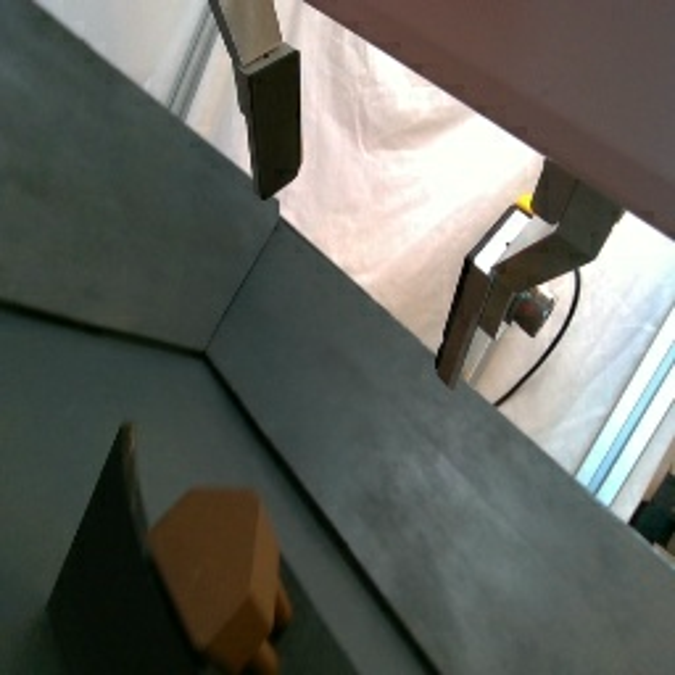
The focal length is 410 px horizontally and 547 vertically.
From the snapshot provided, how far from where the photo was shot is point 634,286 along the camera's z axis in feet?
1.54

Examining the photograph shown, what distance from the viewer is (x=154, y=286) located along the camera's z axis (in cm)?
42.5

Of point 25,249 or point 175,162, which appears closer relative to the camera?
point 25,249

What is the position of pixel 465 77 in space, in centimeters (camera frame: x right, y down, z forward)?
(2.5, -3.7, 7.6)

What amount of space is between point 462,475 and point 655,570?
6.45 inches

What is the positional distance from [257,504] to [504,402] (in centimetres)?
45.4

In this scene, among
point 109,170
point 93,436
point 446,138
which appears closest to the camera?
point 93,436

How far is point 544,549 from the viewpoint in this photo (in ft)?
1.17

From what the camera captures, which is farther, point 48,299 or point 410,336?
point 410,336

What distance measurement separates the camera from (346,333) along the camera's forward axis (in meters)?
0.49

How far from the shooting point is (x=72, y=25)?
30.68 inches

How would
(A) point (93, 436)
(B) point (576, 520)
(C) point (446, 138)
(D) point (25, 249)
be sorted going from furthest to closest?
(C) point (446, 138)
(B) point (576, 520)
(D) point (25, 249)
(A) point (93, 436)

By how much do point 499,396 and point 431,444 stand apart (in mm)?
174

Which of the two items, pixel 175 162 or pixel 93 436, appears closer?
pixel 93 436

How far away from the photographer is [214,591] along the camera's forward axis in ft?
0.45

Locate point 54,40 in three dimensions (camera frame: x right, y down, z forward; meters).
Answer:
(-0.245, -0.200, 0.364)

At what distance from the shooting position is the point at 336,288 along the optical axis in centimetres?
53.6

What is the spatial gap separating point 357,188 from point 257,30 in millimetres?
555

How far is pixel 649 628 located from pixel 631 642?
2.0 cm

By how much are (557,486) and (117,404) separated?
39.3 cm

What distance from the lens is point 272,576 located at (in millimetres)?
165

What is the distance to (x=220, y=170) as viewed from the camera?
525 millimetres

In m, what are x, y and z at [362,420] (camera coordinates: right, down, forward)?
(0.034, 0.062, 0.425)
